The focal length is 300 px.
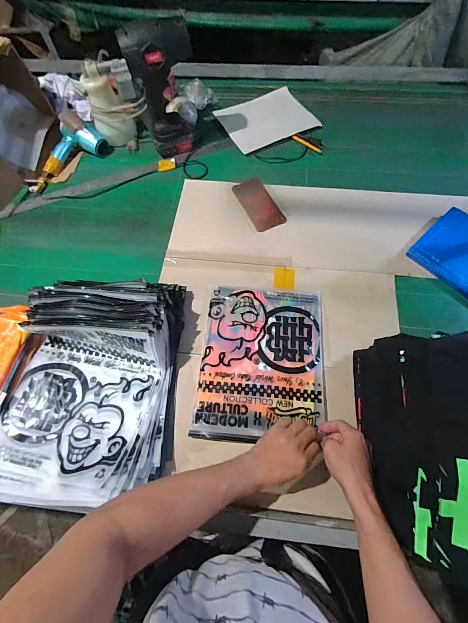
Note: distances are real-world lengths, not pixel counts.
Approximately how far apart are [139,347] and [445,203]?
782 mm

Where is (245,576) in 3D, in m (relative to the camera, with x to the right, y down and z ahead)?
(0.016, 0.346, 0.396)

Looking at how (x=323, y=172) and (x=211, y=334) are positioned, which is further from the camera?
(x=323, y=172)

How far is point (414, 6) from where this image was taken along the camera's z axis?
3.918 feet

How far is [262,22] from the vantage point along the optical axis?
1.432 metres

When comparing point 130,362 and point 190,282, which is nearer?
point 130,362

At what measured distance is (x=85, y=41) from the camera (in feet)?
5.209

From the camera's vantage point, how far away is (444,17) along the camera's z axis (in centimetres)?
116.6

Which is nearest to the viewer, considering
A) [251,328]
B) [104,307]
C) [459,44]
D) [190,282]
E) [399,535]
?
[399,535]

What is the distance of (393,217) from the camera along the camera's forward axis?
2.398 ft

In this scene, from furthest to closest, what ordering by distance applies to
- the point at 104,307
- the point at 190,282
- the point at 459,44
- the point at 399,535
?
the point at 459,44 > the point at 190,282 > the point at 104,307 > the point at 399,535

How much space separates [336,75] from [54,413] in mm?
1302

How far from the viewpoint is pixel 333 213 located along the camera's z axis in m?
0.750

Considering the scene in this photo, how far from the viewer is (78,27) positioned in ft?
5.104

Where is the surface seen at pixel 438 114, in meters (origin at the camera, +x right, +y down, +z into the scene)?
(0.606, -0.584, 0.878)

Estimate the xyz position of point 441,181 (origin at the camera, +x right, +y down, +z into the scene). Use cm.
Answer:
(54.8, -34.4, 78.3)

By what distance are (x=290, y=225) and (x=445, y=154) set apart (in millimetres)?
475

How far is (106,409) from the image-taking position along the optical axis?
1.828 ft

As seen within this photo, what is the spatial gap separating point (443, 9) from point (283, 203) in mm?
1198

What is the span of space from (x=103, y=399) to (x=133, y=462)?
13.8cm

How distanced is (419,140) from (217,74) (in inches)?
29.19

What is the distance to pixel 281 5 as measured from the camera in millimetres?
1367

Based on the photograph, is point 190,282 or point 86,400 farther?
point 190,282
